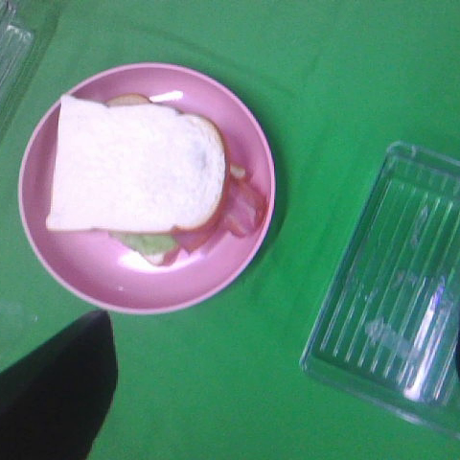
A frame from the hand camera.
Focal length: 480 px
the bread at <141, 168> physical width: 13.3 cm
the bread at <141, 168> depth from viewpoint: 35.5 cm
the plate at <90, 264> depth value: 39.6 cm
distance between the plate at <90, 264> and the bread at <141, 168>: 10.0 cm
